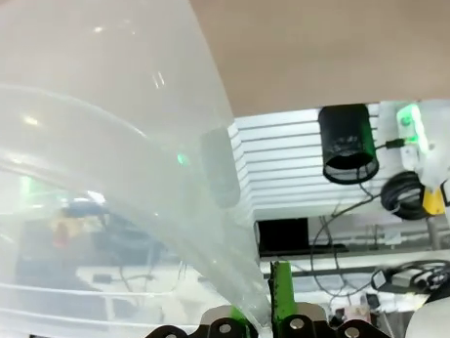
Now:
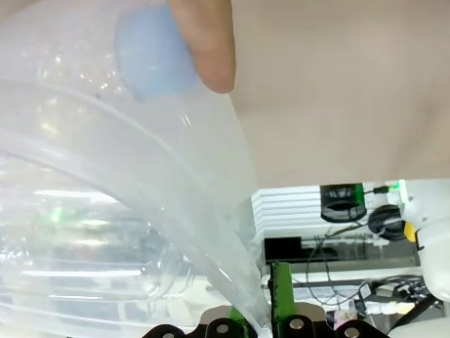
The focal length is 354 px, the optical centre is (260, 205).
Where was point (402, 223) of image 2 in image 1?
[420, 193]
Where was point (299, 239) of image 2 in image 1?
[301, 222]
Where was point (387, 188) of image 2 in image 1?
[402, 141]
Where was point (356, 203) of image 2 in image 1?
[366, 155]
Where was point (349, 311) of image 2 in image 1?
[361, 306]
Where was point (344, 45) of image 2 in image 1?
out of view
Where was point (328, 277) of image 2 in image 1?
[336, 264]
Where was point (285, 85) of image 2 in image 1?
out of view
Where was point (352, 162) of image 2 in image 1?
[355, 63]
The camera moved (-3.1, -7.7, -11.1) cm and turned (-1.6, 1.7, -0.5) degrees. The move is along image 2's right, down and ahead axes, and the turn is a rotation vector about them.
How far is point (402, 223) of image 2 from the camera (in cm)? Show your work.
Same point in image 1: (420, 193)
Lens distortion: too large to triangulate
Depth by eye ≈ 80.0 cm
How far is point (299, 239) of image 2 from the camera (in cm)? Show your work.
Same point in image 1: (301, 222)
Lens distortion: small
With the camera's turn undone = (301, 222) rotated by (1.6, -1.7, 0.5) degrees = (290, 212)
Shift in y = 212 - 239 = -27 px
Pixels from centre = 212 - 205 = 7 px
Depth = (focal length × move down - pixels from centre × move ahead) / shift = (354 × (-7.7) - 7 × (-11.1)) / (-27) = (-2725.8 - (-77.7)) / (-27) = -2648.1 / (-27) = 98.1 cm
